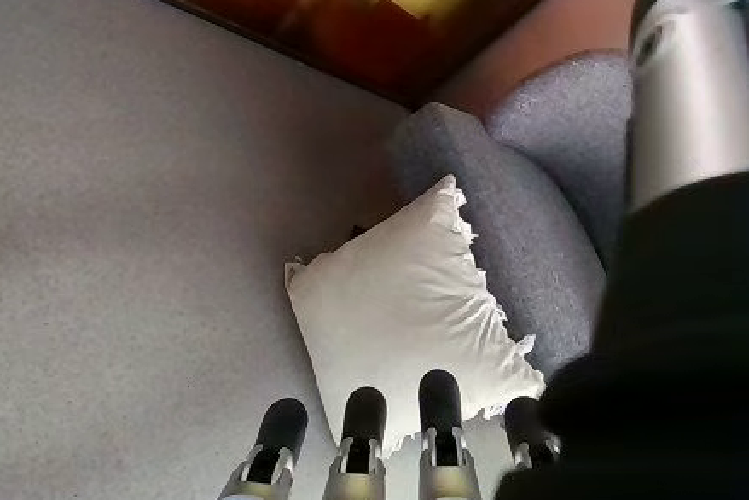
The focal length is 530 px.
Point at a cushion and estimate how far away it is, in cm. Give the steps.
Location: (394, 308)
Opposite edges: (315, 367), (487, 288)
Size in the image = √((487 − 315)² + (367 − 288)²) = 189 px
Actual size ≈ 35.7 cm
Depth = focal length × actual size ÷ size in the image = 530 × 35.7 ÷ 189 = 100.1 cm
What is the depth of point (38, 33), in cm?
92.7
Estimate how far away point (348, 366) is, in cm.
96.5
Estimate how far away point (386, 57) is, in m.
1.712
